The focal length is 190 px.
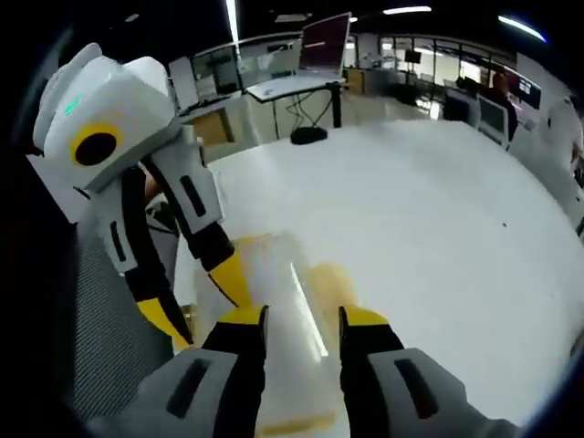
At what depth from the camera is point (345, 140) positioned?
1.523 ft

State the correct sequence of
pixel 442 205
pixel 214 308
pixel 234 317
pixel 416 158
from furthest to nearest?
pixel 416 158 → pixel 442 205 → pixel 214 308 → pixel 234 317

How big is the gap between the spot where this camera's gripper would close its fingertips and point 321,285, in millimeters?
92

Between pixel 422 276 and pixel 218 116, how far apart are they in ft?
6.134

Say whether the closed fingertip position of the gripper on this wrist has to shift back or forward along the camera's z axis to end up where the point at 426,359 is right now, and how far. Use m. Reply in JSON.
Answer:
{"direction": "back", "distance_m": 0.079}

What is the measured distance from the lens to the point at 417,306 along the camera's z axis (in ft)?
0.581

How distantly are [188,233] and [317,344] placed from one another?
16.2cm

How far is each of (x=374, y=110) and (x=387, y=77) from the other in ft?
6.062

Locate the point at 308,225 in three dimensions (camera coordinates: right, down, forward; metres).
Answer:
(0.013, 0.005, 0.280)

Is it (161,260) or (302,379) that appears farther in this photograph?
(161,260)

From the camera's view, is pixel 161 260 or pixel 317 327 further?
pixel 161 260

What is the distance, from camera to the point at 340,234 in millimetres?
263

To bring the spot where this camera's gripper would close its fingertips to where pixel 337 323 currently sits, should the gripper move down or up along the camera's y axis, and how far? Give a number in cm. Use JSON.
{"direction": "down", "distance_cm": 5.2}

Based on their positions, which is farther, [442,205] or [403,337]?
[442,205]

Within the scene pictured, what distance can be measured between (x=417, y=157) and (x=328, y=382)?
1.540ft

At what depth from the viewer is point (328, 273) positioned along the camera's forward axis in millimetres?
226

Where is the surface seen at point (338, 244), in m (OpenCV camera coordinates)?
(0.052, 0.029, 0.252)

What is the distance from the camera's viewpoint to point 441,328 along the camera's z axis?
5.94 inches

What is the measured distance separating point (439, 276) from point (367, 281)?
0.101m

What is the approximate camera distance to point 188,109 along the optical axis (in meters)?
1.501

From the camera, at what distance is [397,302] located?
186mm

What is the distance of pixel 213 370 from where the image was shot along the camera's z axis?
0.044 meters

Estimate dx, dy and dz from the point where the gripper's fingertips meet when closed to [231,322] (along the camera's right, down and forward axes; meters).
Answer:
(-0.045, -0.007, -0.047)

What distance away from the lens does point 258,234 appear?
11.08 inches

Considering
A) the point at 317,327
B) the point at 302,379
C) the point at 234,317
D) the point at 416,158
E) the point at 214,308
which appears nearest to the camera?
the point at 234,317

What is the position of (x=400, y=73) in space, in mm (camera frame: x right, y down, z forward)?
(2429, -3620, 3170)

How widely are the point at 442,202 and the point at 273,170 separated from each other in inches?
13.48
